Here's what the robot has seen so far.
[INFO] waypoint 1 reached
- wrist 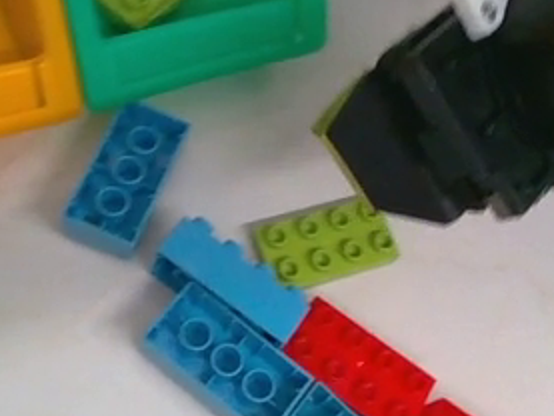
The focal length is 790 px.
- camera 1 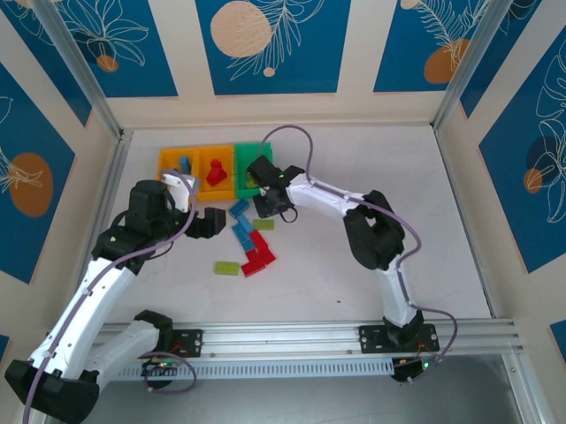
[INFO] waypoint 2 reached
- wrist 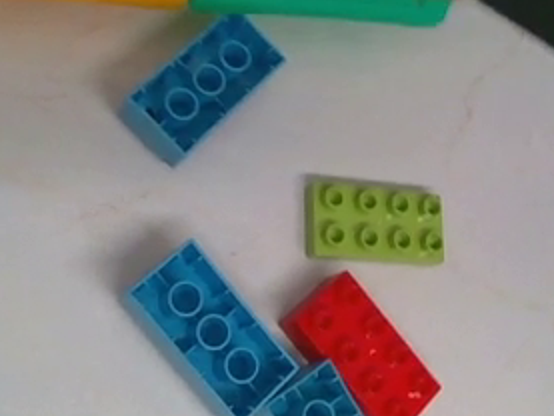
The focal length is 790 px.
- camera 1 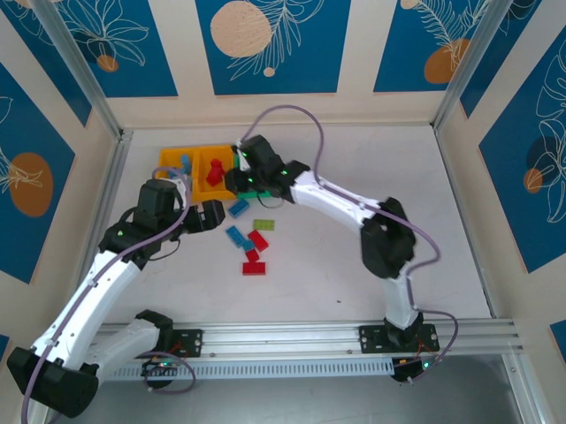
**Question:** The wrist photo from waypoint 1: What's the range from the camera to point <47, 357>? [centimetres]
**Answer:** 31.8

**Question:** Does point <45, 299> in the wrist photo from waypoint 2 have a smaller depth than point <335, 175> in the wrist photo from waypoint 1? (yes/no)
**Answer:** Yes

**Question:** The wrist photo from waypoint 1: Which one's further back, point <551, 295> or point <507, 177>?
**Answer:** point <551, 295>

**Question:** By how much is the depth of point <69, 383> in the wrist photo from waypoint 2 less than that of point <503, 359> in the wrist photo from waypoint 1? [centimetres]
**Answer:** 7.9

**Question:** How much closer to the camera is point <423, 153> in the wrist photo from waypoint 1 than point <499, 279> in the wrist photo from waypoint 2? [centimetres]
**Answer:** 10.3

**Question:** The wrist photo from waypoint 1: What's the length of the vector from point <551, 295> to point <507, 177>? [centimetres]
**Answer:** 17.4

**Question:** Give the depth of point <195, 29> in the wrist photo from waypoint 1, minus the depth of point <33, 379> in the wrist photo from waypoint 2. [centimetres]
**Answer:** 6.0

